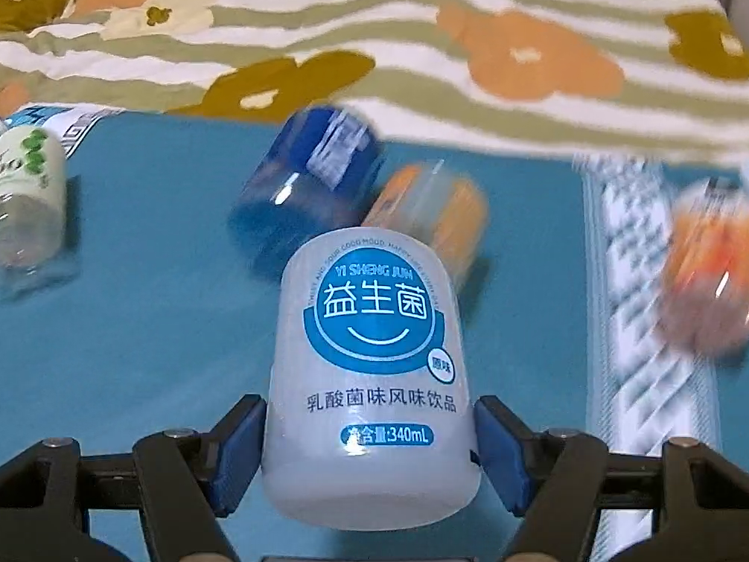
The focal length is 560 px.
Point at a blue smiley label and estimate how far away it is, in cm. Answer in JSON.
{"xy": [372, 319], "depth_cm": 13.0}
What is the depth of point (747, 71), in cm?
70.3
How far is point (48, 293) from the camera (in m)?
0.311
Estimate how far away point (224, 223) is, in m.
0.339
